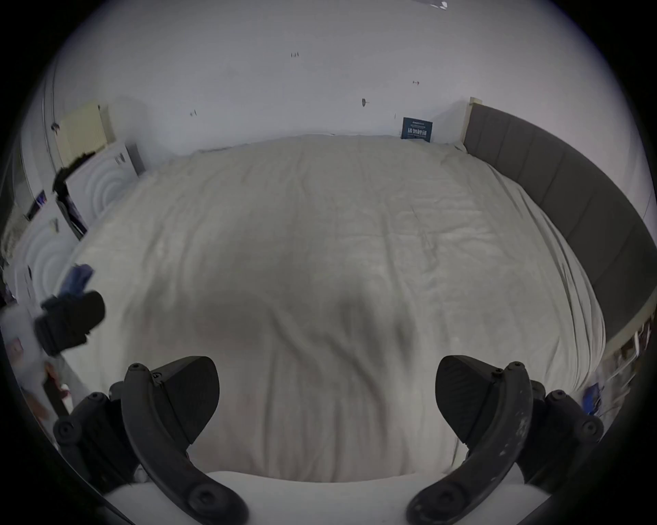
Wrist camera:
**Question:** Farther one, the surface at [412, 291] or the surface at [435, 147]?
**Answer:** the surface at [435, 147]

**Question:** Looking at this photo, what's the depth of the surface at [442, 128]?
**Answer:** about 804 millimetres

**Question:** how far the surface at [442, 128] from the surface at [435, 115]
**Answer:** about 86 millimetres

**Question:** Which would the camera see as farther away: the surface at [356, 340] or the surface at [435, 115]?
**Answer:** the surface at [435, 115]

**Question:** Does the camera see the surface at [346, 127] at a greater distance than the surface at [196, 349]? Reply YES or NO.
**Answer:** YES

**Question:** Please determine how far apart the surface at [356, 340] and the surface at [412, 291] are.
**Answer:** about 108 millimetres

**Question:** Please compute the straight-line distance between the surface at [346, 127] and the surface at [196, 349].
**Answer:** about 1108 millimetres

